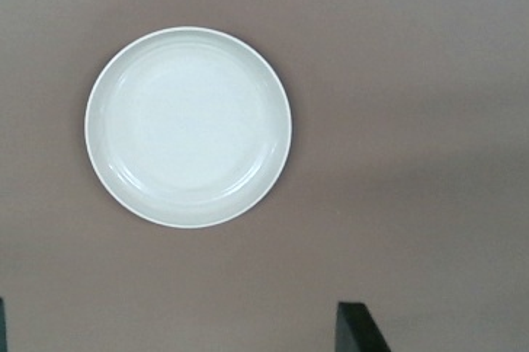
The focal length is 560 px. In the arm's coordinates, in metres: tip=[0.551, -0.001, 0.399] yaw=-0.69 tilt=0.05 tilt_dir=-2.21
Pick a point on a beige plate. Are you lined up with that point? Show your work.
Beige plate: pixel (188, 128)
Spot straight below the gripper: (196, 104)
Error right in the picture ≈ -0.009 m
Error up in the picture ≈ -0.025 m
Picture right, in the arm's axes = (cos(yaw), sin(yaw)) = (cos(-0.69), sin(-0.69)) = (0.771, -0.637)
Picture up, in the arm's axes = (-sin(yaw), cos(yaw)) = (0.637, 0.771)
Move = error right · picture right + error up · picture up = -0.009 · (0.771, -0.637) + (-0.025) · (0.637, 0.771) = (-0.023, -0.014) m
Goal = tip + move = (0.551, -0.001) + (-0.023, -0.014) = (0.528, -0.015) m
Length of the move = √((-0.023)² + (-0.014)²) = 0.027 m
Lined up (within 0.02 m)? 0.027 ≥ 0.02, so no
